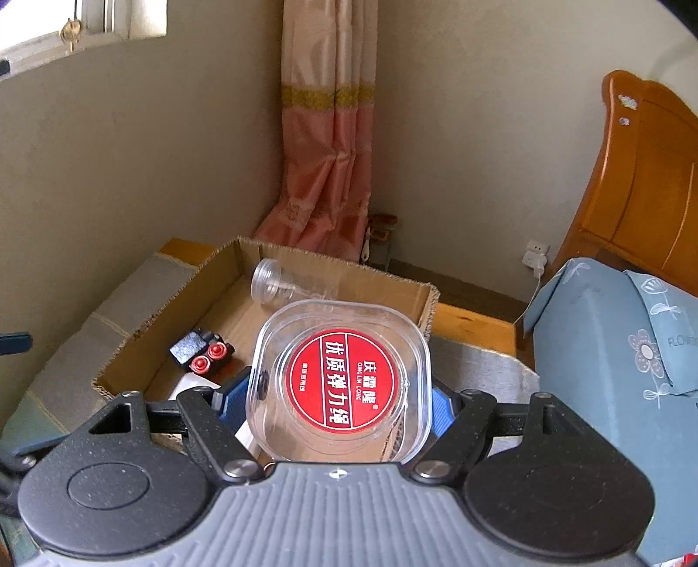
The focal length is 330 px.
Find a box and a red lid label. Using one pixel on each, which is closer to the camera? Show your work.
Box: at (214, 302), depth ≈ 37.6 cm
Red lid label: at (343, 378), depth ≈ 11.3 cm
Compare the depths: 11.3 < 37.6
Closer to the camera: red lid label
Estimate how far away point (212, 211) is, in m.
0.667
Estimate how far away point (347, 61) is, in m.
0.577
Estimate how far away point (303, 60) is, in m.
0.584
